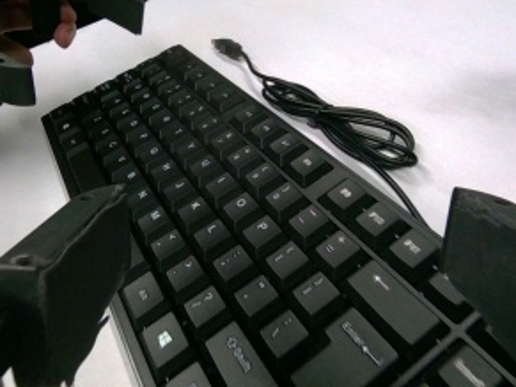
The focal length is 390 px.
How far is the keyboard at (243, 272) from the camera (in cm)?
16.8
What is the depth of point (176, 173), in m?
0.21
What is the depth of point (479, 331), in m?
0.13
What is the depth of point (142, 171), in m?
0.23
